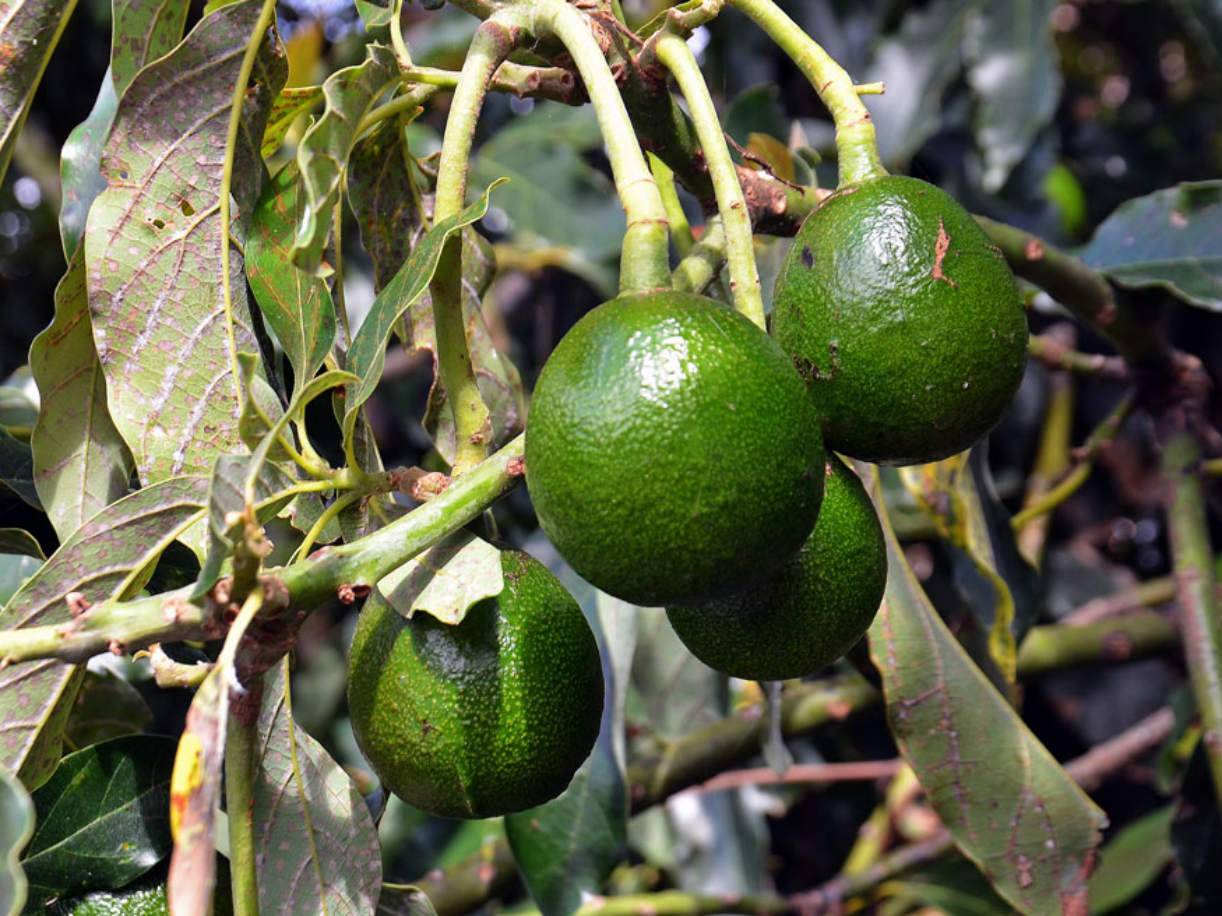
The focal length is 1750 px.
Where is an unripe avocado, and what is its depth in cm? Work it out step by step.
Pixel: (673, 448)
Edges: (619, 298), (719, 592)
Apparent size = √((719 - 619)² + (592 - 298)²) = 311 px
Physical size ≈ 7.2 cm
Distance from the camera = focal length × physical size / apparent size = 1750 × 7.2 / 311 = 40.5 cm
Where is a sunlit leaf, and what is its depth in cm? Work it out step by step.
Pixel: (180, 246)
Edges: (157, 481), (204, 18)
Apparent size = √((204 - 157)² + (481 - 18)²) = 465 px
Physical size ≈ 13.0 cm
Distance from the camera = focal length × physical size / apparent size = 1750 × 13.0 / 465 = 48.9 cm
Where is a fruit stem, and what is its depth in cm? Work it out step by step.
Pixel: (451, 256)
Edges: (455, 471), (482, 21)
Apparent size = √((482 - 455)² + (471 - 21)²) = 451 px
Physical size ≈ 11.7 cm
Distance from the camera = focal length × physical size / apparent size = 1750 × 11.7 / 451 = 45.4 cm
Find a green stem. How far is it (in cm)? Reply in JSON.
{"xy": [274, 587], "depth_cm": 39.7}
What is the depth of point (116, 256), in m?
0.484
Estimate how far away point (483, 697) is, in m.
0.427
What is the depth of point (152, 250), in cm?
48.9
